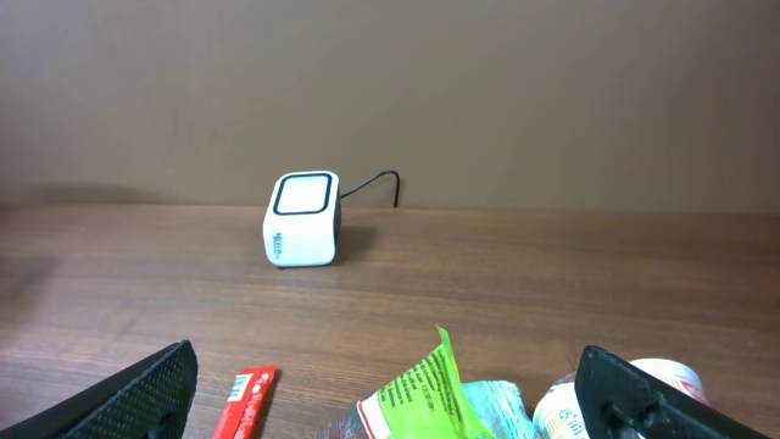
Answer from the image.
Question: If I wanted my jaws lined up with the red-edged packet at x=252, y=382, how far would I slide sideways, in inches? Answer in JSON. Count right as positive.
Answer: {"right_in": -4.4}

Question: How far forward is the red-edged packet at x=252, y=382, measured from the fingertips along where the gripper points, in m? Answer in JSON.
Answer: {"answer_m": 0.169}

